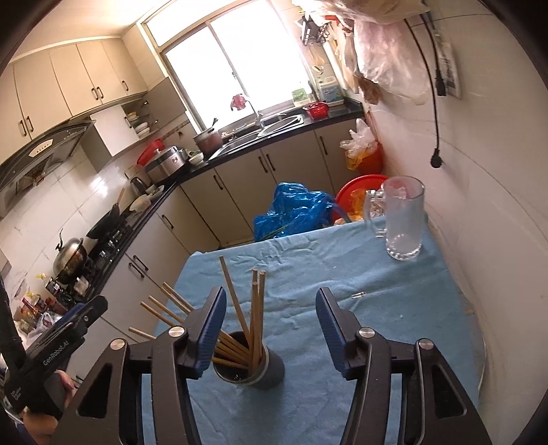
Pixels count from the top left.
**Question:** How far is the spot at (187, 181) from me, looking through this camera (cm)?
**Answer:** Roughly 152.4 cm from the viewpoint.

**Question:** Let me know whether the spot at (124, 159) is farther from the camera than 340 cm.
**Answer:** nope

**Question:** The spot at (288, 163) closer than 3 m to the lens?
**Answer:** yep

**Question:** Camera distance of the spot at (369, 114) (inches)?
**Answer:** I'd say 36.1 in.

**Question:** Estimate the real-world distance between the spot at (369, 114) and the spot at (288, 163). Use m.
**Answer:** About 0.626 m.

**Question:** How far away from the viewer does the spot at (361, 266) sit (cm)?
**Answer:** About 40.6 cm from the camera.

